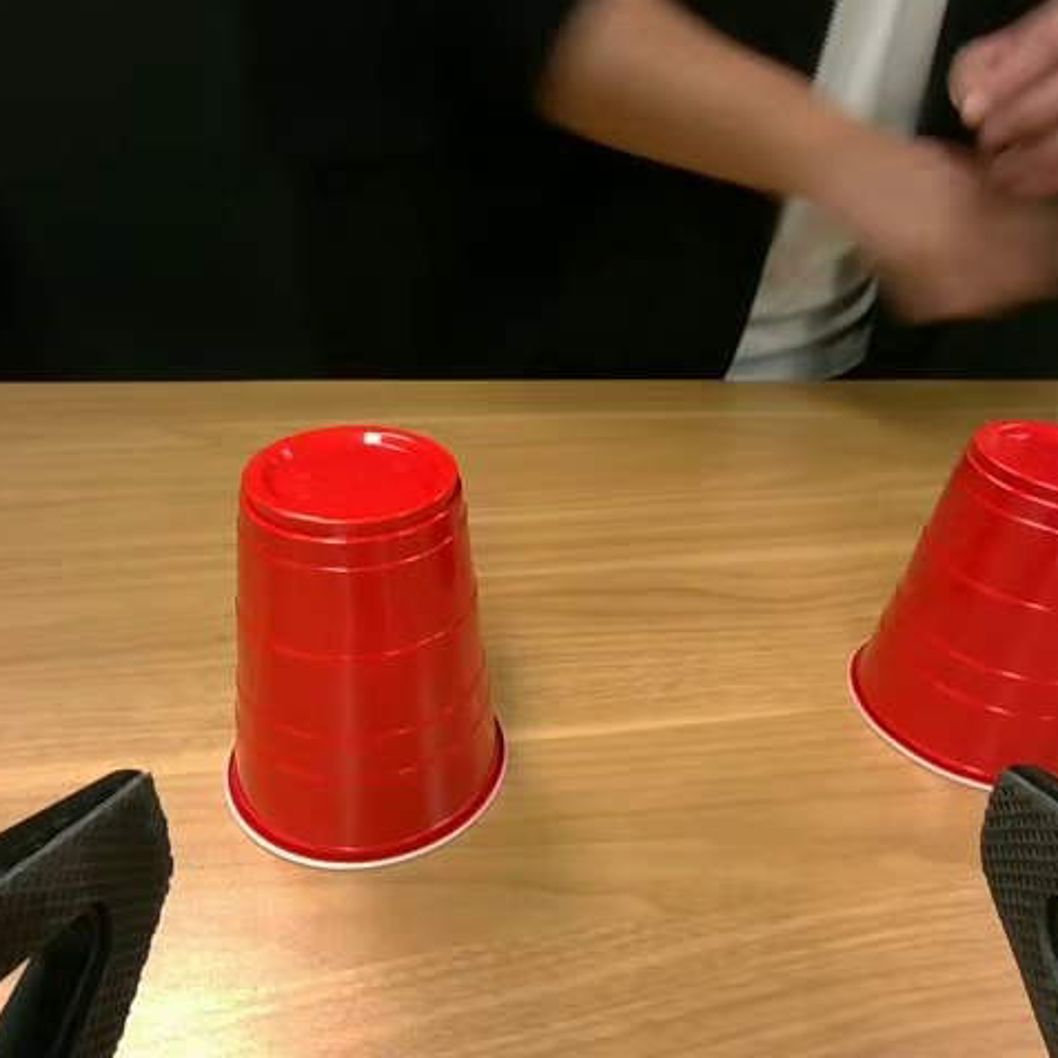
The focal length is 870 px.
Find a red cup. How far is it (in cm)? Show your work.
Position in the image: (981, 675)
Edge pixels: (956, 777), (1046, 424)
Size in the image = √((1046 − 956)² + (777 − 424)²) = 364 px
Real size ≈ 13.3 cm
Depth = focal length × real size ÷ size in the image = 870 × 13.3 ÷ 364 = 31.8 cm
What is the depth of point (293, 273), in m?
0.62
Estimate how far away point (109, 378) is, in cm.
63.1
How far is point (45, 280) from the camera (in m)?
0.59
